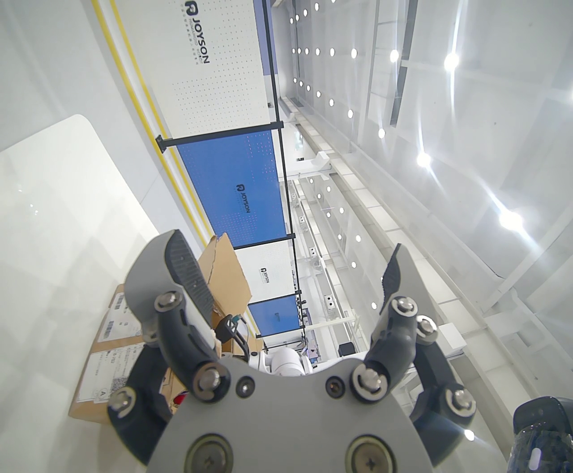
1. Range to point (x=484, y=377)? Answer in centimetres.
575 cm
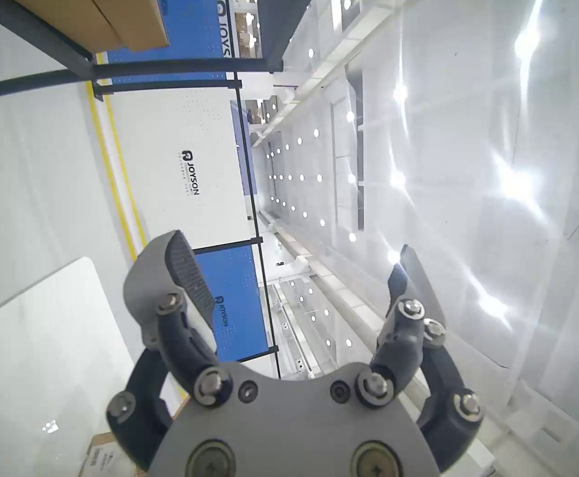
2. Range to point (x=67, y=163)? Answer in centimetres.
130 cm
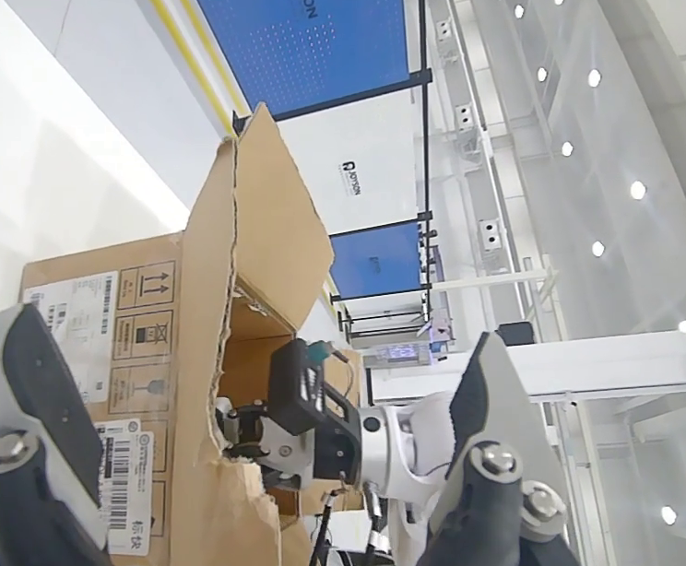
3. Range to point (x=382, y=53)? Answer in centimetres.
240 cm
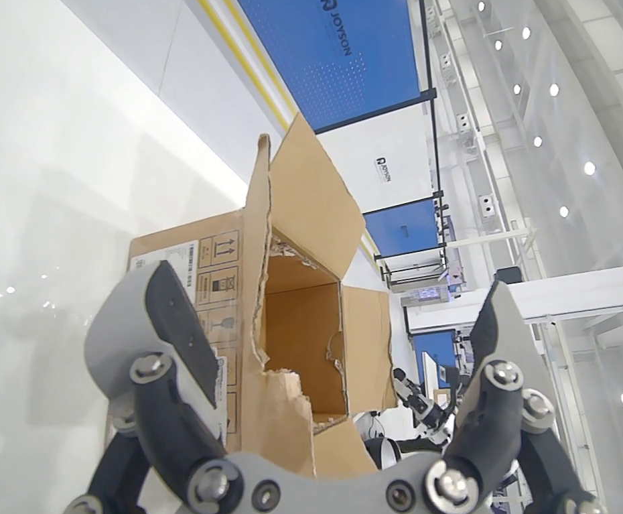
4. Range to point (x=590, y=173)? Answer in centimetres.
656 cm
